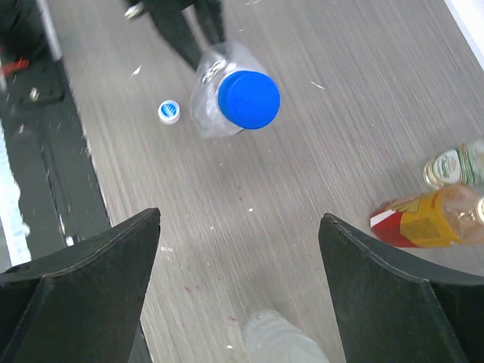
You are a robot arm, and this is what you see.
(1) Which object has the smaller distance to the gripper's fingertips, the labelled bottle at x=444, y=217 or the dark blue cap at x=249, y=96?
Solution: dark blue cap
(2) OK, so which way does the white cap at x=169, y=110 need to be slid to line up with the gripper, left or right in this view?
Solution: right
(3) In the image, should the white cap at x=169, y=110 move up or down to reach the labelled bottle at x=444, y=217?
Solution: down
